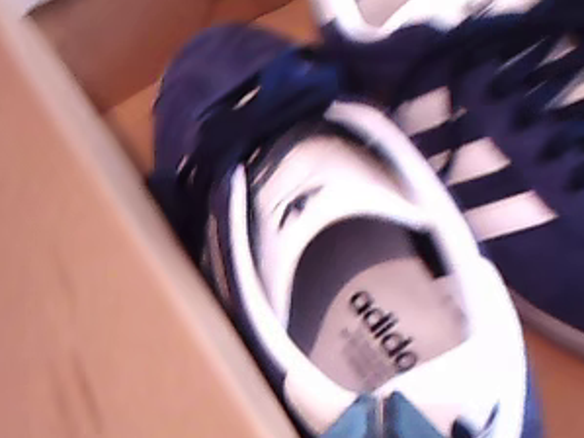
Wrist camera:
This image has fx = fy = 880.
depth at the spot at pixel (x=147, y=368) (mm): 244
direct distance the spot at pixel (x=565, y=133)–the spot at pixel (x=61, y=4) (mm): 248
point-to-point distance the spot at pixel (x=90, y=182)–the spot at pixel (x=383, y=280) (mm): 102
more distant of the spot at pixel (x=90, y=182) / the spot at pixel (x=458, y=108): spot at pixel (x=458, y=108)
far object the spot at pixel (x=61, y=4) vs the spot at pixel (x=383, y=280): spot at pixel (x=61, y=4)
depth to the spot at pixel (x=565, y=133) (mm): 317
measured distance the spot at pixel (x=200, y=206) to the spot at pixel (x=458, y=108) (mm): 106
measured depth of the spot at pixel (x=200, y=206) (mm): 318
